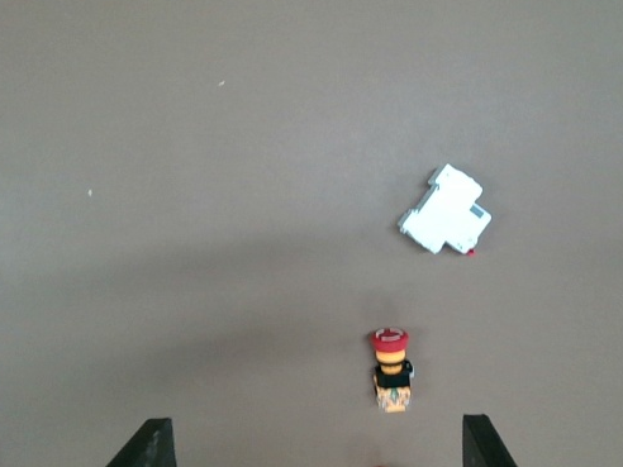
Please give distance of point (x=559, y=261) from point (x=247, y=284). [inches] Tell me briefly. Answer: Around 12.7 inches.
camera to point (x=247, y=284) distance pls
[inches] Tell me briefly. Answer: 19.7 inches.
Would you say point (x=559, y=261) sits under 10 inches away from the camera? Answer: nope
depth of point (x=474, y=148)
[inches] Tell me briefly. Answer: Estimated at 19.1 inches.
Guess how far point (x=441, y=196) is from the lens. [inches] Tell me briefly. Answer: 18.0 inches or so.
